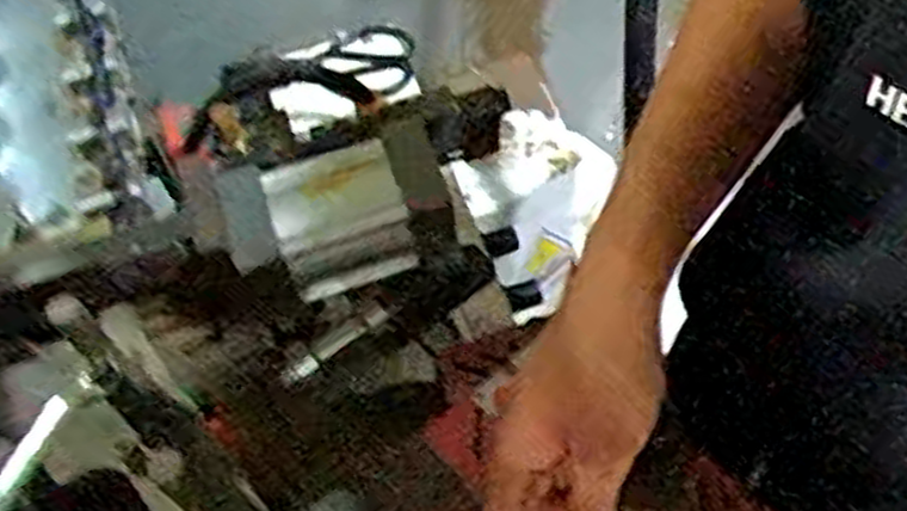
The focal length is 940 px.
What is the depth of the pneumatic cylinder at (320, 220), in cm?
62.5
